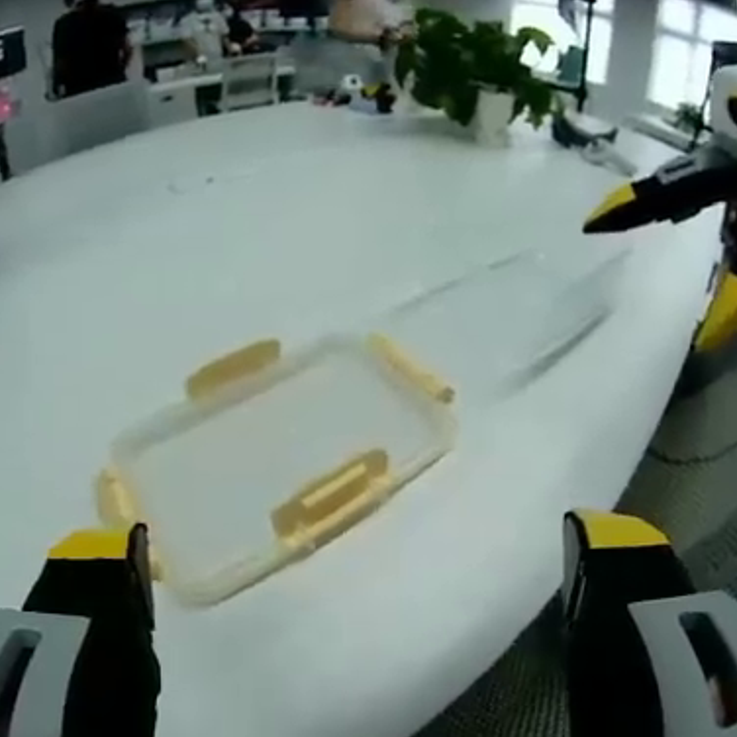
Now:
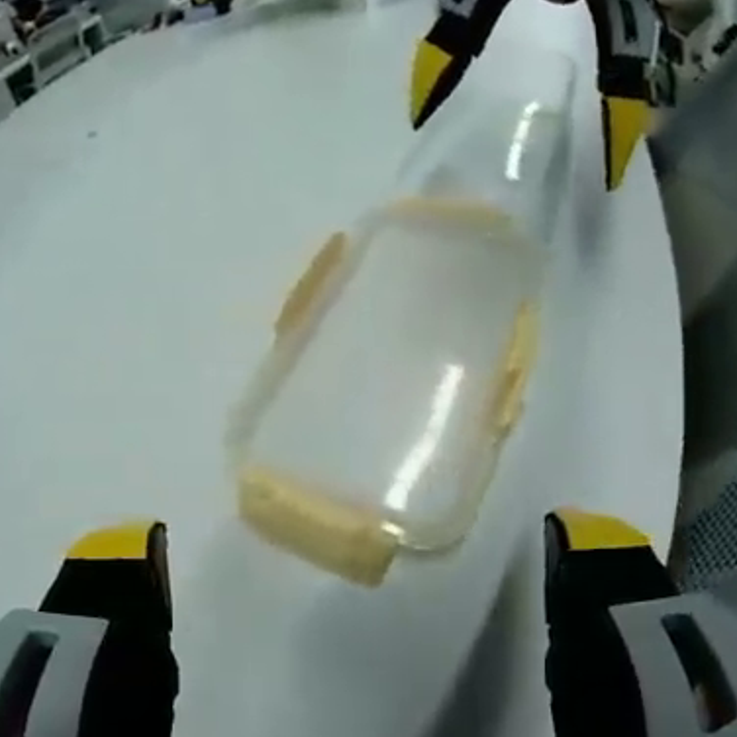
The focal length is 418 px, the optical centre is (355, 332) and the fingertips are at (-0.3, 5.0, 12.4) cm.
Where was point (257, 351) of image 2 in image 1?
[171, 398]
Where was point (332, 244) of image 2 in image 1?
[260, 346]
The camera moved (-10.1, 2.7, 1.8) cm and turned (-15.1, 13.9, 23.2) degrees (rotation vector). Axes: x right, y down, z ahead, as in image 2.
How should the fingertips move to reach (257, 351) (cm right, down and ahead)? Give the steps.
Match in image 1: (171, 398)
Lens distortion: noticeable, but triangulation still works here
Without the rotation = (171, 398) rotated by (15.1, -13.9, -23.2) degrees = (69, 388)
Parallax in x = 69 - 257 = -188 px
Pixels from centre = 69 - 355 = -286 px
Depth = (focal length * move right - pixels from centre * move ahead) / parallax = (418 * (-10.1) - (-286) * 1.8) / (-188) = (-4221.8 - (-514.8)) / (-188) = -3707 / (-188) = 19.7 cm
Right of the camera = (x - centre x) * depth / focal length = (257 - 355) * 19.7 / 418 = -4.6 cm
Down from the camera = (y - centre y) * depth / focal length = (351 - 332) * 19.7 / 418 = 0.9 cm
From the fingertips = (right, down, depth) - fingertips = (-4.6, 0.9, 19.7) - (-0.3, 5.0, 12.4) = (-4.3, -4.1, 7.3) cm
Would closing now pinch that exact spot? no
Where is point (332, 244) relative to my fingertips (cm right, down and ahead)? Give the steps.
Match in image 1: (260, 346)
Lens distortion: small
Without the rotation = (260, 346) rotated by (15.1, -13.9, -23.2) degrees = (137, 296)
Parallax in x = 137 - 332 = -195 px
Pixels from centre = 137 - 355 = -218 px
Depth = (focal length * move right - pixels from centre * move ahead) / parallax = (418 * (-10.1) - (-218) * 1.8) / (-195) = (-4221.8 - (-392.4)) / (-195) = -3829.4 / (-195) = 19.6 cm
Right of the camera = (x - centre x) * depth / focal length = (332 - 355) * 19.6 / 418 = -1.1 cm
Down from the camera = (y - centre y) * depth / focal length = (244 - 332) * 19.6 / 418 = -4.1 cm
From the fingertips = (right, down, depth) - fingertips = (-1.1, -4.1, 19.6) - (-0.3, 5.0, 12.4) = (-0.8, -9.1, 7.2) cm
Would closing now pinch that exact spot? no
